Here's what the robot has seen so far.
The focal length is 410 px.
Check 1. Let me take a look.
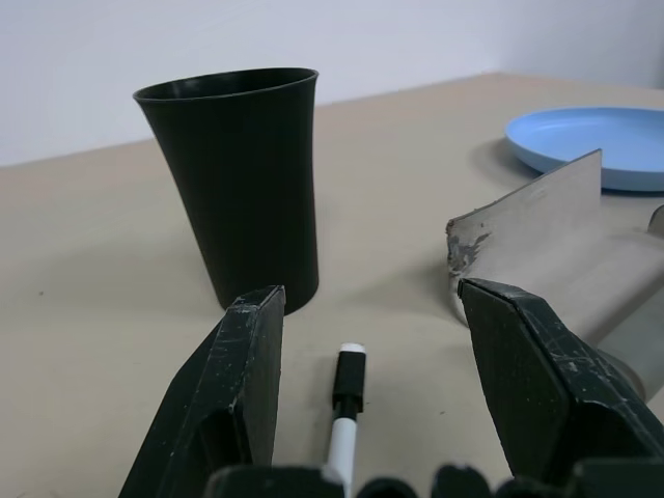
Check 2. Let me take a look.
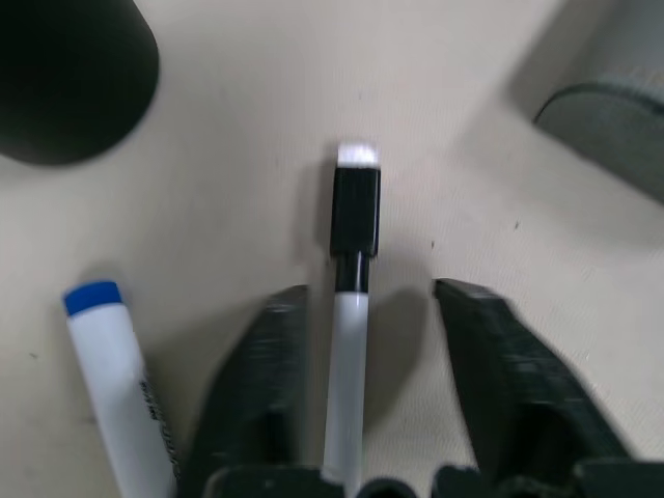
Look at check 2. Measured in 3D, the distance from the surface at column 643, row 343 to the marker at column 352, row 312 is 8 cm.
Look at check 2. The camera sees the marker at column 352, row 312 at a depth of 10 cm.
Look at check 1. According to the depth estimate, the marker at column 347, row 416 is 14 cm from the camera.
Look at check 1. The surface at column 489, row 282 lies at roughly 10 cm from the camera.
